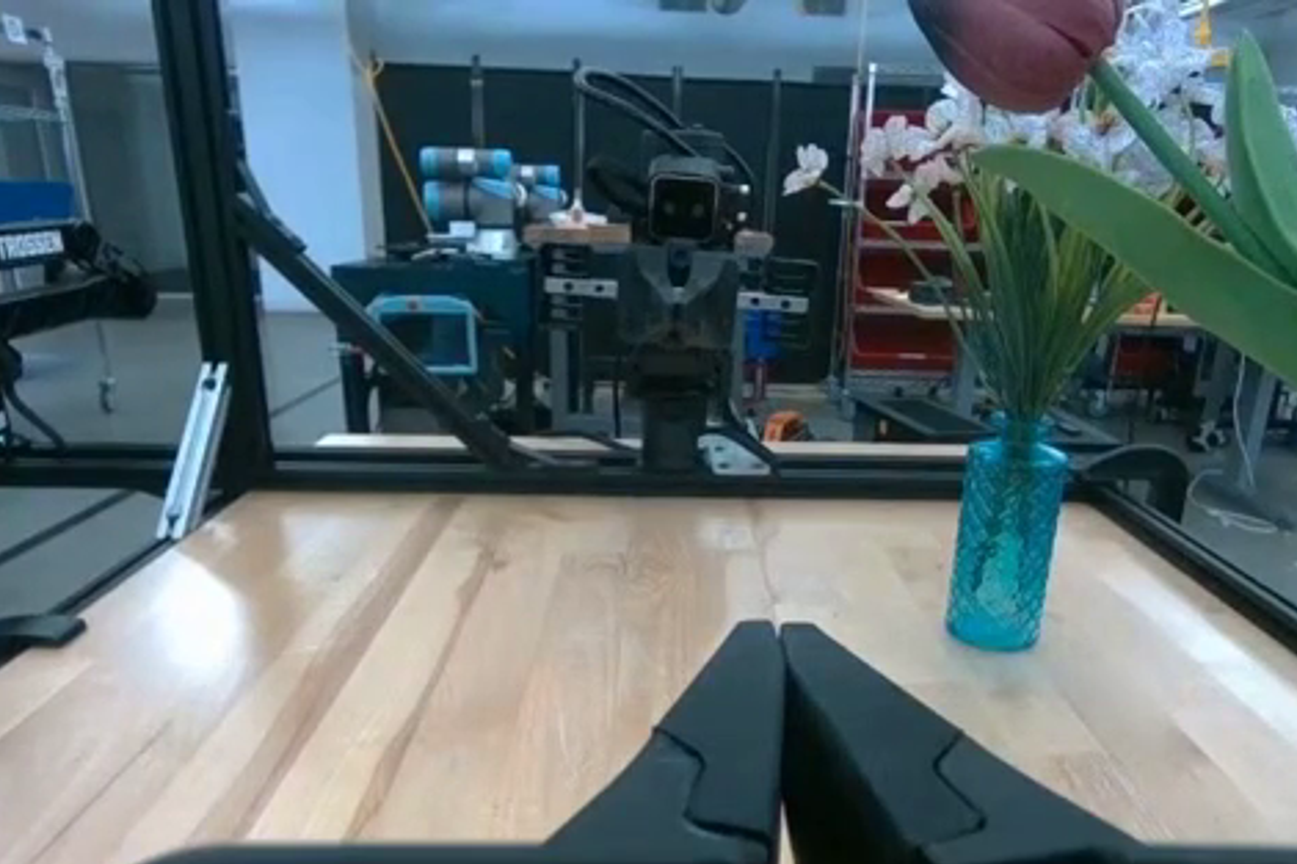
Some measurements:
### Taking image rows numbered from the top, is the row of the blue vase minus the row of the broad green leaf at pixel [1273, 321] negative or positive?
Positive.

### If a sensor reports each object's distance from the lens in meters, which reading would be higher, the blue vase or the broad green leaf?
The blue vase.

### Dragging the broad green leaf to the left in the image: toward the centre or away from the centre?
Toward the centre.

